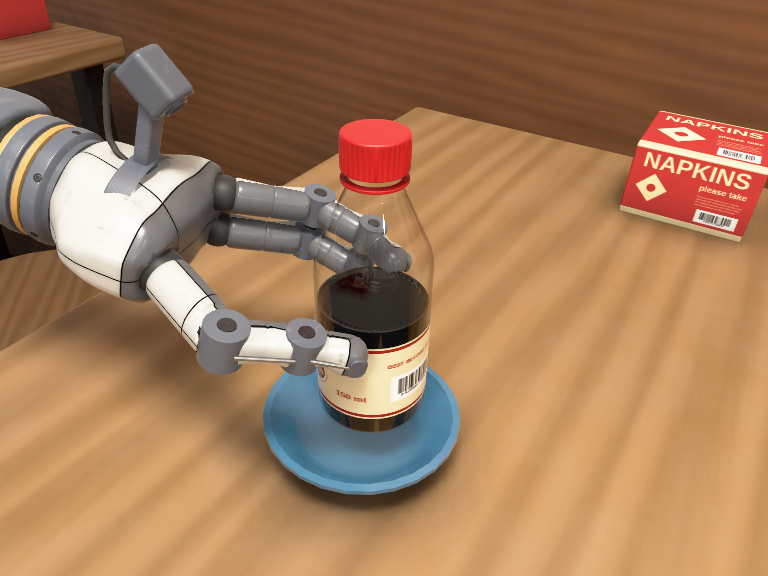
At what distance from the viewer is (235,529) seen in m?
0.315

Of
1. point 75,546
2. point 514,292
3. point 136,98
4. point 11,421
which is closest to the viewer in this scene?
point 136,98

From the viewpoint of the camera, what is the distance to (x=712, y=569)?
30.9cm

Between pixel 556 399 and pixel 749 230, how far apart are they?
1.087 ft

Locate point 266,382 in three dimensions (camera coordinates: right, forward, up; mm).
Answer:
(-74, 402, -60)

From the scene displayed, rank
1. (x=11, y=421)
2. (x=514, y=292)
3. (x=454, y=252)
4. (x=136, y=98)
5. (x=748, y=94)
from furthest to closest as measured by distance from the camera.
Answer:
(x=748, y=94), (x=454, y=252), (x=514, y=292), (x=11, y=421), (x=136, y=98)

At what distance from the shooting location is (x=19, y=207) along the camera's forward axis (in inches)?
11.50

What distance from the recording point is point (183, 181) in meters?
0.301

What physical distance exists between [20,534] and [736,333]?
0.471m

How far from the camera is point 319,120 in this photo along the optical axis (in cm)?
105.2

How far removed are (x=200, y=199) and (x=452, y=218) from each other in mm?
322

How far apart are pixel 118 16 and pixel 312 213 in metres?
1.049

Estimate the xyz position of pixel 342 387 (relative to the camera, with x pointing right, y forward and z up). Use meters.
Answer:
(-0.020, 0.306, -0.048)

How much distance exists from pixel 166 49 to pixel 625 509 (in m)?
1.111

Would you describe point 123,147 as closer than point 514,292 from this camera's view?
Yes

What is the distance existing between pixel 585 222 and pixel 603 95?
0.293m

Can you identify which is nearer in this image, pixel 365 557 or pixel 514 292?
pixel 365 557

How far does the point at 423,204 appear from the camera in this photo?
2.006 ft

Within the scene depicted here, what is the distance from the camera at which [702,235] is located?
0.586 metres

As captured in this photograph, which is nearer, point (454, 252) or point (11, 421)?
point (11, 421)

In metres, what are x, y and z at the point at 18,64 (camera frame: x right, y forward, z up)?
(-0.532, 0.923, 0.325)

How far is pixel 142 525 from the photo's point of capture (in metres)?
0.315

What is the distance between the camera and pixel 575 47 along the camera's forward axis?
2.612 feet
